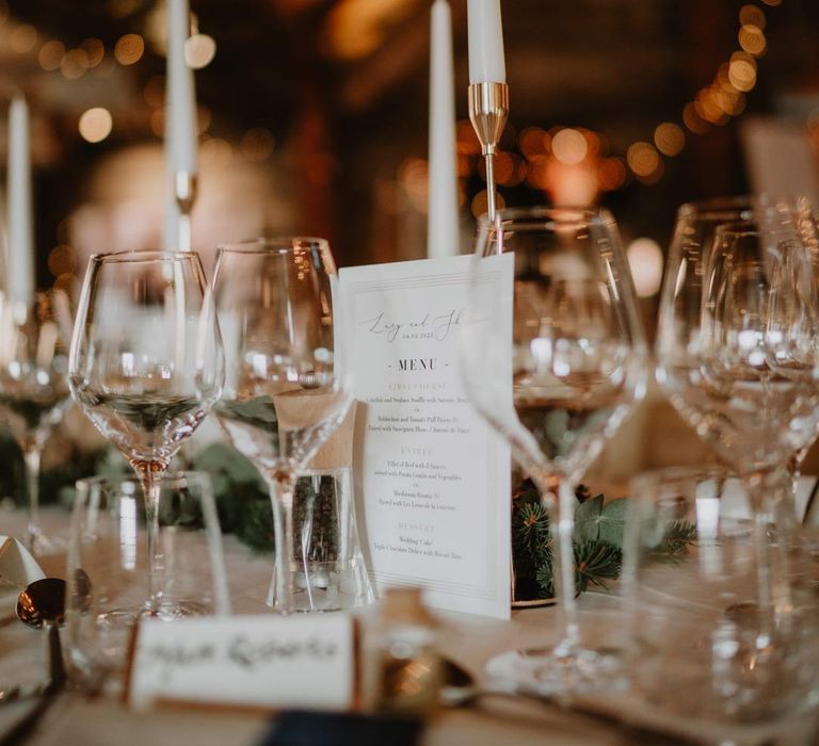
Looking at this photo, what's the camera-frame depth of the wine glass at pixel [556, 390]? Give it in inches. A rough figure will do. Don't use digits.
twenty-seven inches
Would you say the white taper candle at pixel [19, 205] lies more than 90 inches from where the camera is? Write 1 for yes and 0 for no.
0
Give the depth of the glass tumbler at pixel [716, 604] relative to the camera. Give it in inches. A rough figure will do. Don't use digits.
twenty-eight inches
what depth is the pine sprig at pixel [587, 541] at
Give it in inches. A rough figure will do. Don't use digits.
thirty-two inches
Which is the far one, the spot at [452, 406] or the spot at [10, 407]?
the spot at [10, 407]
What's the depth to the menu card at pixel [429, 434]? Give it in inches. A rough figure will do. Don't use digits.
thirty-two inches
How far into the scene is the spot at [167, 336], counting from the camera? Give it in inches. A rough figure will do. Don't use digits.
thirty-one inches
